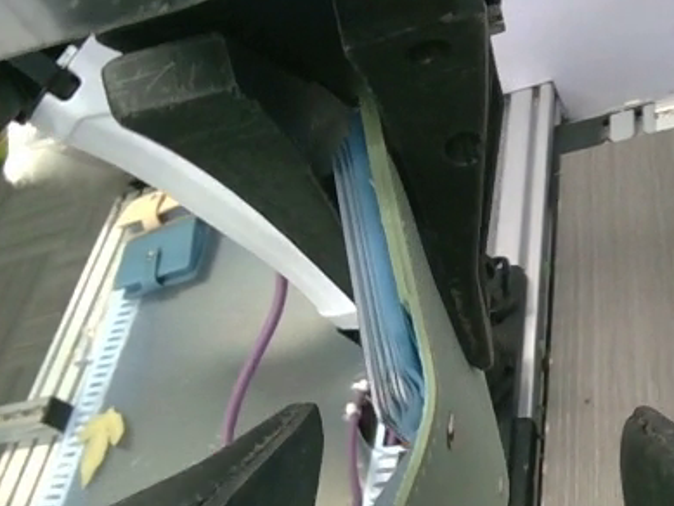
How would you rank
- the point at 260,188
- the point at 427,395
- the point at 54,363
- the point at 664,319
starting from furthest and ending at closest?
1. the point at 54,363
2. the point at 664,319
3. the point at 260,188
4. the point at 427,395

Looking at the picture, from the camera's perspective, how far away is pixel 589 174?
603 millimetres

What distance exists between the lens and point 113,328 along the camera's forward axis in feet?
2.800

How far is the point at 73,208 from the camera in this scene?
3.068m

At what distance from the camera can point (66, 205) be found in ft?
10.197

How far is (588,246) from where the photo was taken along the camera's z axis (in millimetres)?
560

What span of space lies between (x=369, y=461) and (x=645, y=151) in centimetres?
33.0

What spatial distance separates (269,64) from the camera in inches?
5.50

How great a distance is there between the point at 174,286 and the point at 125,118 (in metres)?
0.719

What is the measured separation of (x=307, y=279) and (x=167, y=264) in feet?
1.425

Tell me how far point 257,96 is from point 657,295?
0.440 m

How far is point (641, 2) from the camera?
1.996 feet

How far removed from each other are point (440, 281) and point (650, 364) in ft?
1.171

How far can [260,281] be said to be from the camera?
0.761 meters

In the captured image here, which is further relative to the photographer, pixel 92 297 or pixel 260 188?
pixel 92 297

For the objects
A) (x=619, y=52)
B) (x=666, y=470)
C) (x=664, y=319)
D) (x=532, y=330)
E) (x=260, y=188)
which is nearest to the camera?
(x=666, y=470)

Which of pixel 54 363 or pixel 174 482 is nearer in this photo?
pixel 174 482

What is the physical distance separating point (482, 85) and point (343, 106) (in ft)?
0.110

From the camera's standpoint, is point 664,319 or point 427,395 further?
point 664,319

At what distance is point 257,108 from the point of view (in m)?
0.134

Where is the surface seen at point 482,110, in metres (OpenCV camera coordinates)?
(0.027, -0.027, 0.140)

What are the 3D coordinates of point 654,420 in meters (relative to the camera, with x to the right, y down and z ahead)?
(0.055, 0.029, 0.121)

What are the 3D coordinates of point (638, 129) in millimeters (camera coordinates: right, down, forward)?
(262, -109, 629)
